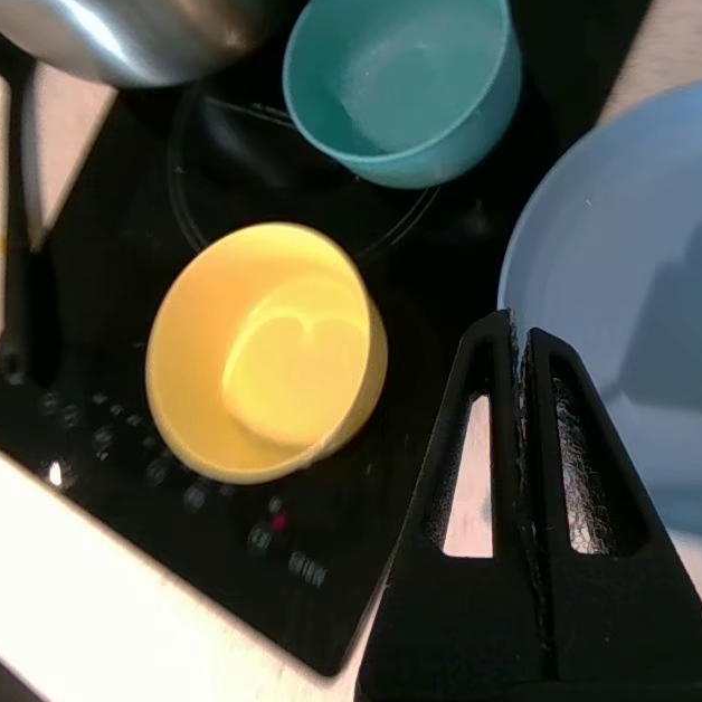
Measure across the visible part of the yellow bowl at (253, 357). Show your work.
Physical span ≈ 12.0 cm
Opposite edges: (150, 409), (370, 299)
Apparent span = √((370 - 150)² + (409 - 299)²) = 246 px
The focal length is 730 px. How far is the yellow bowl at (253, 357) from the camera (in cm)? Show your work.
Depth = focal length · physical span / apparent span = 730 · 12.0 / 246 = 35.6 cm
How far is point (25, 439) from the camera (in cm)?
42.9
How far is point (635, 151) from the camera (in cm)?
32.5
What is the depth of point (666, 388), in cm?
31.1
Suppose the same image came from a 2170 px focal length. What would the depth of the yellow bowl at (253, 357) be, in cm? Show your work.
Depth = focal length · physical span / apparent span = 2170 · 12.0 / 246 = 105.9 cm
